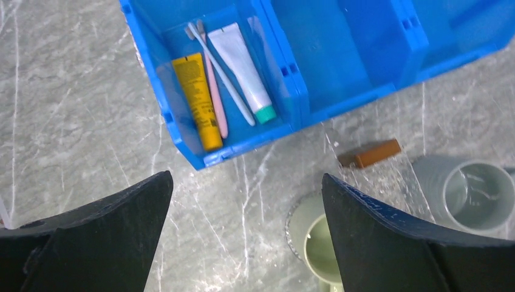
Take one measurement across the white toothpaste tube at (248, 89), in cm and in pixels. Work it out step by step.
True size ~ 15.9 cm
Opposite edges: (222, 29), (263, 123)
Size in the image = sqrt((263 - 222)**2 + (123 - 29)**2) = 103 px
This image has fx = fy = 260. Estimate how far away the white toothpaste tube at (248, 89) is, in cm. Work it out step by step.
Depth = focal length * true size / size in the image = 260 * 15.9 / 103 = 40.1 cm
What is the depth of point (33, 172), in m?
0.41
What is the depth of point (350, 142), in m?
0.41
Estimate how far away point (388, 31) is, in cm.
32.5
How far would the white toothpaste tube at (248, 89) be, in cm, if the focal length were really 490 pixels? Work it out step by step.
Depth = focal length * true size / size in the image = 490 * 15.9 / 103 = 75.6 cm
